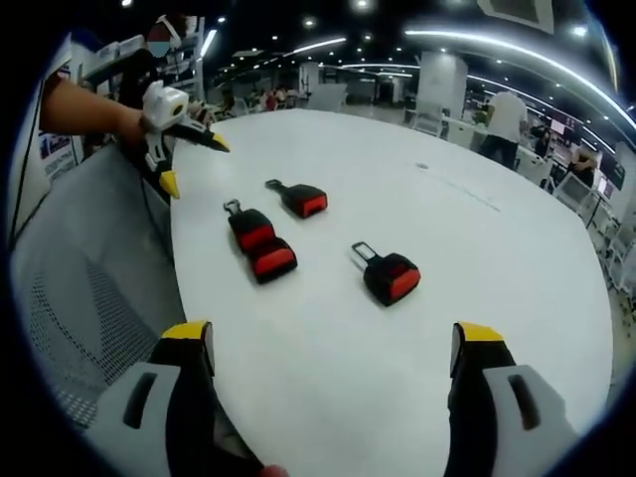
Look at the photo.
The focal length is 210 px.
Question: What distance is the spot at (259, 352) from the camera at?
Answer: 17.1 centimetres

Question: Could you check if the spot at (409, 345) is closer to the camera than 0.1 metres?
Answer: no

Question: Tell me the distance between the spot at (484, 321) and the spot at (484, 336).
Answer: 17.3 centimetres

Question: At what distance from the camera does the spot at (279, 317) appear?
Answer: 20.3 centimetres

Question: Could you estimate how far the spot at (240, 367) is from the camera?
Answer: 15.6 centimetres

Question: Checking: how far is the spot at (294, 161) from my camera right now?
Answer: 53.6 centimetres

